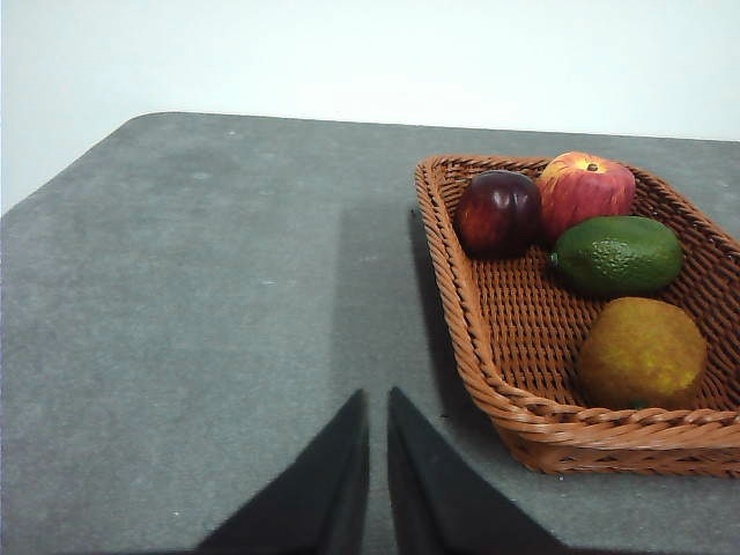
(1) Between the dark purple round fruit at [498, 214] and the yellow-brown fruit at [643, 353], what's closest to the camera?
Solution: The yellow-brown fruit
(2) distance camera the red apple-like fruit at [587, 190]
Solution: Approximately 36.9 cm
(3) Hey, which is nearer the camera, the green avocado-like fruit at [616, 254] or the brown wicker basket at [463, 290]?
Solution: The brown wicker basket
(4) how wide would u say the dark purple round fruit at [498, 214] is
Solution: Approximately 6.0 cm
